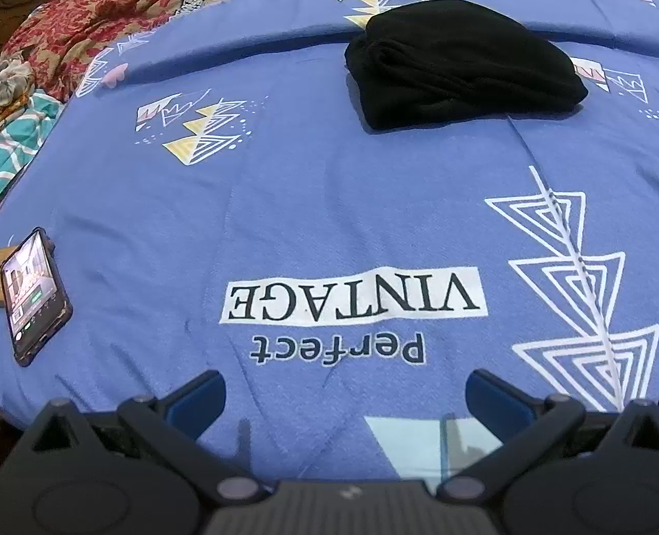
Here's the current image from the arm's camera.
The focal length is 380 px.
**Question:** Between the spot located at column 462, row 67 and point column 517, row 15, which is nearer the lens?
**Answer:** The spot located at column 462, row 67 is closest.

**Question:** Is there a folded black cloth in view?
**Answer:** Yes, a folded black cloth is lying on the blue sheet.

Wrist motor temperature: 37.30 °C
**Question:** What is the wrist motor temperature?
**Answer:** 37.30 °C

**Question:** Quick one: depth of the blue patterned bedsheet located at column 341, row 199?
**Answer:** Approximately 282mm.

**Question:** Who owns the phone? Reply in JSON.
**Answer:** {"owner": null, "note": "can't tell from the photo"}

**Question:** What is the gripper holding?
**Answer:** The gripper isn't holding anything; its jaws are open and empty.

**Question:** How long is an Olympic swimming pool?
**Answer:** 50 metres

